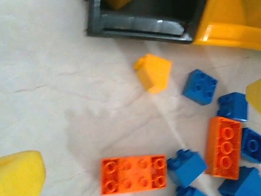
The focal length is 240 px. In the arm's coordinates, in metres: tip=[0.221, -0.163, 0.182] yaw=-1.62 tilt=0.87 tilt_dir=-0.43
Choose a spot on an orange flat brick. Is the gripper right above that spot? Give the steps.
Orange flat brick: at (133, 174)
Where the gripper would land: (96, 158)
Gap right in the picture ≈ 0.032 m
Gap up in the picture ≈ -0.013 m
Picture right, in the arm's axes = (cos(yaw), sin(yaw)) = (cos(-1.62), sin(-1.62)) = (-0.049, -0.999)
Picture up, in the arm's axes = (-sin(yaw), cos(yaw)) = (0.999, -0.049)
Move = gap right × picture right + gap up × picture up = 0.032 × (-0.049, -0.999) + (-0.013) × (0.999, -0.049) = (-0.015, -0.031) m
Goal = tip + move = (0.221, -0.163) + (-0.015, -0.031) = (0.206, -0.194) m
Distance to move = √((-0.015)² + (-0.031)²) = 0.034 m
Lined up (within 0.02 m)? 0.034 ≥ 0.02, so no
